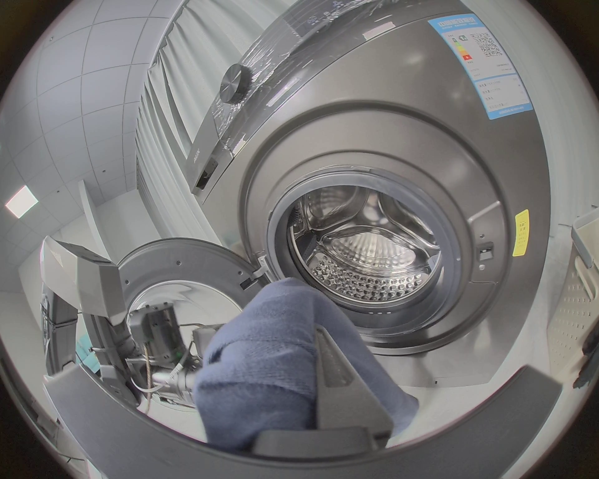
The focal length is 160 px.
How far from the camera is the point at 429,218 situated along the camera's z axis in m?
0.15

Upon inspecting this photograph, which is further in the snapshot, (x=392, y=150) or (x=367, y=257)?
(x=367, y=257)

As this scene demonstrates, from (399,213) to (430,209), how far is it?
1.029 feet

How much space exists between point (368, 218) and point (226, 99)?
465mm

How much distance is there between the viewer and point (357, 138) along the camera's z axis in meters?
0.15

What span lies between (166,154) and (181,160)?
0.944 feet

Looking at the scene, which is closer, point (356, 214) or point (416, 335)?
point (416, 335)

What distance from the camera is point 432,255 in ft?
1.35

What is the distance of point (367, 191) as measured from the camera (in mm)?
438

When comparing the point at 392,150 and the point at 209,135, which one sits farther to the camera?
the point at 209,135

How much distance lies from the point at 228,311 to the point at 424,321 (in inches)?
14.77

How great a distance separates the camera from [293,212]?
12.38 inches

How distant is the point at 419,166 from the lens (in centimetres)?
13.5

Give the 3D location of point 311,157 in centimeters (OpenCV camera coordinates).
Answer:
(1.5, -10.4, 19.3)

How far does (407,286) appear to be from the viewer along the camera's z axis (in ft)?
1.41

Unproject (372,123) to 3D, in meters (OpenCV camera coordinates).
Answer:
(0.074, -0.117, 0.136)

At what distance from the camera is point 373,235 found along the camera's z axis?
50.2 cm

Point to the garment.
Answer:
(269, 361)
